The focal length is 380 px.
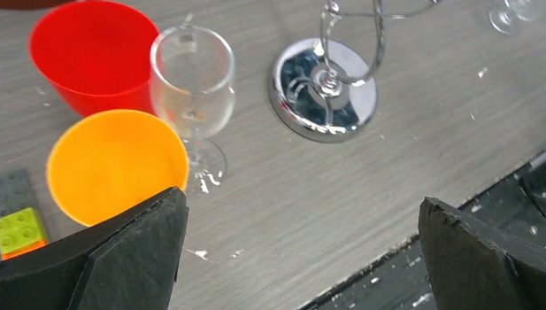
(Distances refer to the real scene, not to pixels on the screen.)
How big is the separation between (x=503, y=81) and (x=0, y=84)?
672 millimetres

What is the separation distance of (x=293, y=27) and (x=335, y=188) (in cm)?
23.3

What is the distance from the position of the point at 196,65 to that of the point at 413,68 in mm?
393

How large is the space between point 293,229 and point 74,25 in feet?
0.927

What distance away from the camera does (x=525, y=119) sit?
1.834 ft

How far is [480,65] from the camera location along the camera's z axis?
1.897 ft

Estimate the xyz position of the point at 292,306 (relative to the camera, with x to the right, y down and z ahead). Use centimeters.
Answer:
(2.1, 16.0, 40.5)

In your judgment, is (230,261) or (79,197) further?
(230,261)

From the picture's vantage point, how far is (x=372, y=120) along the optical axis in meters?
0.504

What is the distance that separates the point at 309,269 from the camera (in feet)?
1.380

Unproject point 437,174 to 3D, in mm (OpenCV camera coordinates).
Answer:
(221, 27, 493)

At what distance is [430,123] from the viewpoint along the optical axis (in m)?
0.520

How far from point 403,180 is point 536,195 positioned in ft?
0.673

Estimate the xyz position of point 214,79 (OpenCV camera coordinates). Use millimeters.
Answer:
(-39, -51, 263)

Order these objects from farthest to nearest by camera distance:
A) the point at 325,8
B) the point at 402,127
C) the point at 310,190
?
the point at 325,8 > the point at 402,127 > the point at 310,190

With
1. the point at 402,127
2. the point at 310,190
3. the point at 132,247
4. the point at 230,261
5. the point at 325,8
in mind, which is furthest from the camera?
the point at 325,8

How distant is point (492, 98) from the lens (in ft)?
1.835

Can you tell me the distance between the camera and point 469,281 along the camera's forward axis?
9.9cm

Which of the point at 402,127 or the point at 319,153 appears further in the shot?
the point at 402,127

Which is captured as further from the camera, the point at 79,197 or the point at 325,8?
the point at 325,8

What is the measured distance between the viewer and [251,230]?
16.72 inches

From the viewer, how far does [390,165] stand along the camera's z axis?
0.485m

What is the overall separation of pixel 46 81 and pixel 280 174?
0.903 feet
